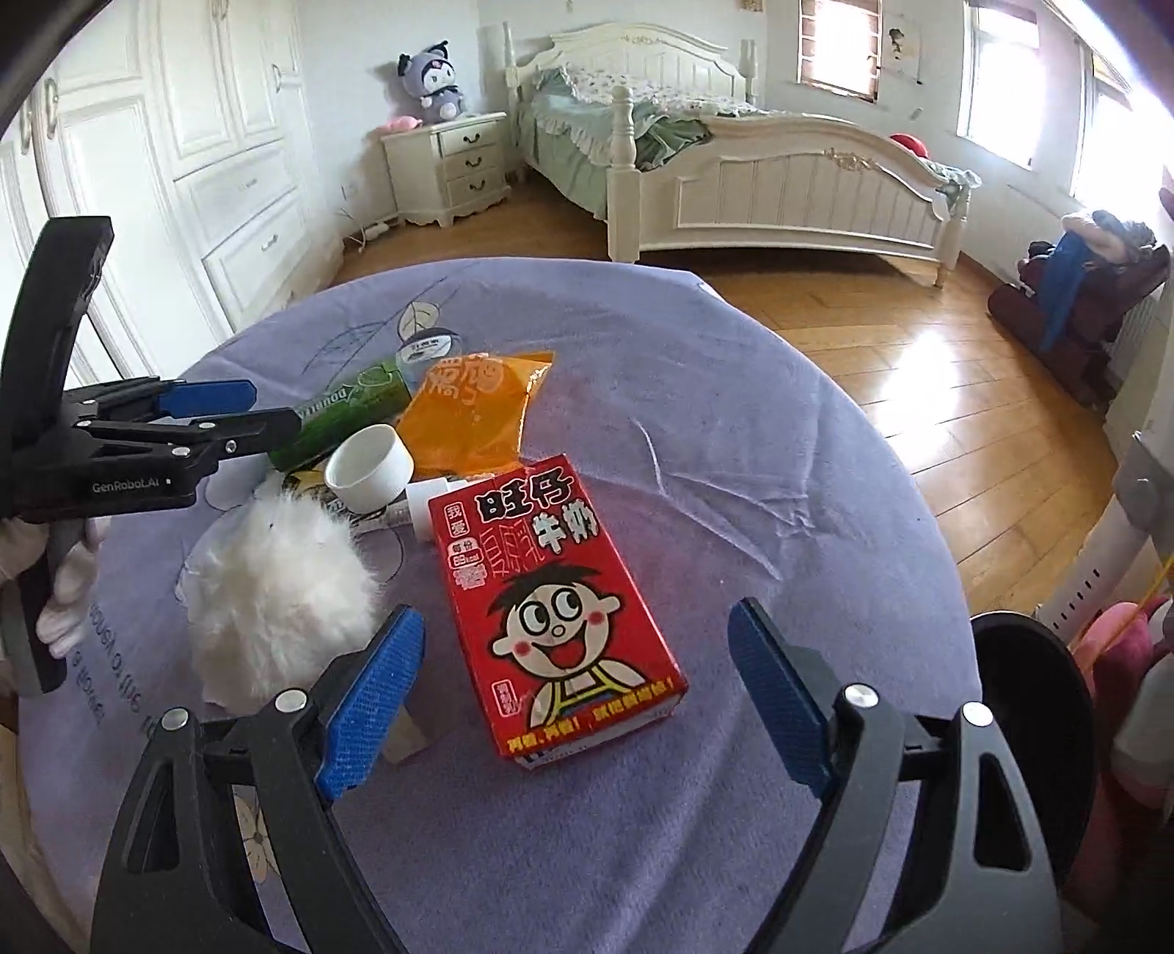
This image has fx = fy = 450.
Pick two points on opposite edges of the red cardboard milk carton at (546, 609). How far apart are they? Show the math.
Real size ≈ 4.7 cm
Endpoints: (461, 642), (631, 578)
Size in the image = √((631 - 461)² + (642 - 578)²) = 182 px
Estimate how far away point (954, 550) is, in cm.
70.7
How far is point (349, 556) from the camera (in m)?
0.11
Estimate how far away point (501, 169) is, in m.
2.09
